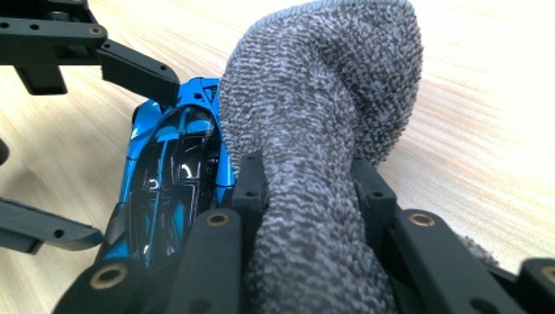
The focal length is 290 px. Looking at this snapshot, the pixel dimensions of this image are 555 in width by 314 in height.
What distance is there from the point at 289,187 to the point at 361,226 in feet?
0.068

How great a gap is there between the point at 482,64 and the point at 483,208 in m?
0.090

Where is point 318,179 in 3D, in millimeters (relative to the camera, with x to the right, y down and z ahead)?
(10, 6, 71)

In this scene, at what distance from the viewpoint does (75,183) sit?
7.30 inches

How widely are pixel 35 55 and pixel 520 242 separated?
0.224 m

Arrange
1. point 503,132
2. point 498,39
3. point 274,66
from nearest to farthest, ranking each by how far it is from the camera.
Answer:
1. point 274,66
2. point 503,132
3. point 498,39

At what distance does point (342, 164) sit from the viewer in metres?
0.079

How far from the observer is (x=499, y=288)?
0.157ft

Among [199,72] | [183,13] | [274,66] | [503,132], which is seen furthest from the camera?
[183,13]

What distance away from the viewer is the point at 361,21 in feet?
0.283

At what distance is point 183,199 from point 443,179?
12.0 cm

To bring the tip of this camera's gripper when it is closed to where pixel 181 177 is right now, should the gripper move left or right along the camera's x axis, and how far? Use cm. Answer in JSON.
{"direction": "left", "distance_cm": 5.1}

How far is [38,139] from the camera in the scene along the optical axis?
0.217m

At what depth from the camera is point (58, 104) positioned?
0.234 metres

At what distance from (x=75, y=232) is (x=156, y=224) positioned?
0.028m

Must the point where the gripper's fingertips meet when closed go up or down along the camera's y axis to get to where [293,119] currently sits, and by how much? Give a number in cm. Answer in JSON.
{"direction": "up", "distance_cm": 1.7}

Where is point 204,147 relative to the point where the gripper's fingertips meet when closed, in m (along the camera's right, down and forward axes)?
(-0.044, -0.011, 0.025)

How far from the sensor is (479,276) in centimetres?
5.1

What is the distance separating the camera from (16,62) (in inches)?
5.01

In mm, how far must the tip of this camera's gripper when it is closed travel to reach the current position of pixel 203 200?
43

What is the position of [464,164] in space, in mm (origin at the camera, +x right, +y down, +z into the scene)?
(90, 4, 136)

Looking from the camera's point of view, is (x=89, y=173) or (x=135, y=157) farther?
(x=89, y=173)

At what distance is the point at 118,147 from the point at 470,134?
21.2 centimetres

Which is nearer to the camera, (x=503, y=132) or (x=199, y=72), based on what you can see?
(x=503, y=132)

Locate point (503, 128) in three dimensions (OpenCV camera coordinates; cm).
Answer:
(11.3, -1.4, 14.1)

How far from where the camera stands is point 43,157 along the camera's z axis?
0.205 metres

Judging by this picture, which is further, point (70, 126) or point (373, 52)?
point (70, 126)
